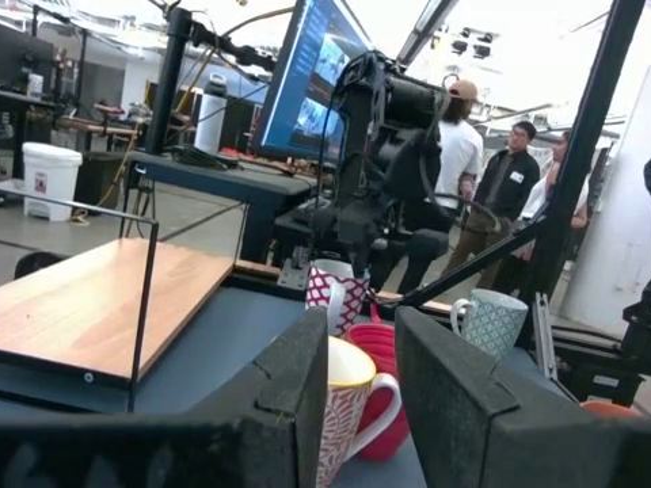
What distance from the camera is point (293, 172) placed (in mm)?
1352

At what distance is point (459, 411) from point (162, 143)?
115.3cm

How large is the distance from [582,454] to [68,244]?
11.041ft

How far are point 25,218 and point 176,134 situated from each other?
8.889ft

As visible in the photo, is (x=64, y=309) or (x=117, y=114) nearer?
(x=64, y=309)

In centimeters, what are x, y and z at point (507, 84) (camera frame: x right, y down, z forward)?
(168.9, -147.7, 407.4)

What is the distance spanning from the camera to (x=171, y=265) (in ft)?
2.136

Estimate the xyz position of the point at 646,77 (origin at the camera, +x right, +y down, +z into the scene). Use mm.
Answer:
(2319, -1202, 3170)

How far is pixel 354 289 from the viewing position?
0.587 metres

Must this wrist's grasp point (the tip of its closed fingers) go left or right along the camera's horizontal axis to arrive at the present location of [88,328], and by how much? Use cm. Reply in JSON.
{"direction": "left", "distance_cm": 23.9}

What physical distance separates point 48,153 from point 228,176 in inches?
107.28

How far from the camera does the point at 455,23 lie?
160.76 inches

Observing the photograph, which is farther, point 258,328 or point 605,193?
point 605,193

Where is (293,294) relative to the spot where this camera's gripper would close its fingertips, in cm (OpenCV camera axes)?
(-6.6, 7.0, 66.5)

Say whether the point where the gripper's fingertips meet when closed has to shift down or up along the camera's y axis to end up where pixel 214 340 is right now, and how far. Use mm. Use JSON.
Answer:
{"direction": "down", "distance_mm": 102}

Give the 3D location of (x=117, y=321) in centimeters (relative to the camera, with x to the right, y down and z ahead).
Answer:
(-21.5, 8.0, 44.9)

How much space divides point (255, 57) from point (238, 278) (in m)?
0.717

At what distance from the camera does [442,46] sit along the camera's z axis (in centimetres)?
415.2

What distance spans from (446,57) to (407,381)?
4584 millimetres

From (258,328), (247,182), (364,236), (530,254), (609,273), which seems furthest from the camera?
(609,273)

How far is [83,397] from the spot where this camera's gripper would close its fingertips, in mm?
385

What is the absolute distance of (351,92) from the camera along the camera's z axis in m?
0.733

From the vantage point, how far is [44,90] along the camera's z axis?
373.0 centimetres

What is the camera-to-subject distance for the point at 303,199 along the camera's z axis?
1.161 meters

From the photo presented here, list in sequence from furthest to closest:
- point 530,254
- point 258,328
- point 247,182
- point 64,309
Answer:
point 247,182 > point 530,254 > point 258,328 > point 64,309

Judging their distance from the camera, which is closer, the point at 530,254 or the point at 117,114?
the point at 530,254

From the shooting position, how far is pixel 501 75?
13.384 feet
